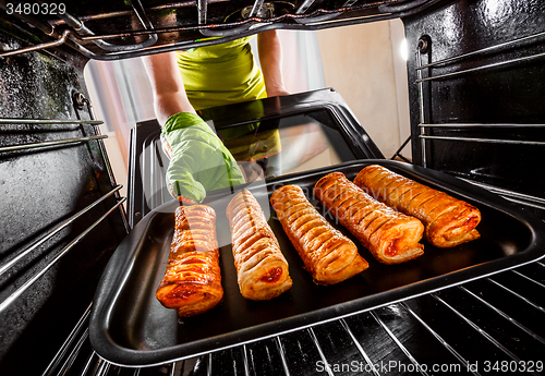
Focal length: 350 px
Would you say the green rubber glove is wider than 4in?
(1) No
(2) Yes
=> (2) Yes
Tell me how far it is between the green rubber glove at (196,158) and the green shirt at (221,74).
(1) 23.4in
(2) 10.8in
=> (1) 23.4in
